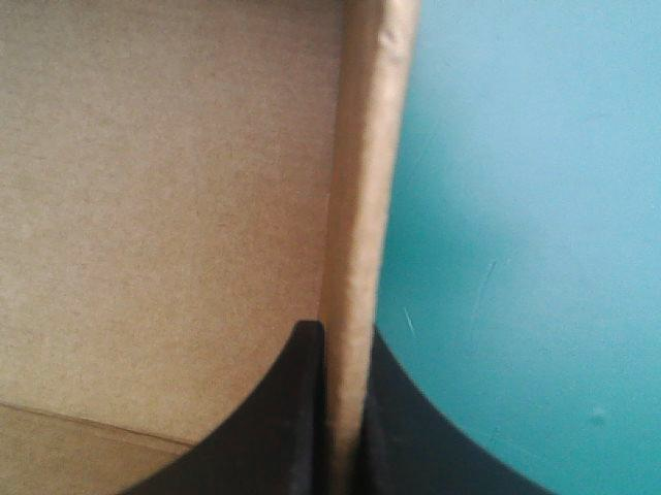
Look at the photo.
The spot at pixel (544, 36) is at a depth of 16.7 cm.
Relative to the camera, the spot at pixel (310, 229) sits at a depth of 17.5 cm.
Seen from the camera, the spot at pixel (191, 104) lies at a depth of 17.3 cm.
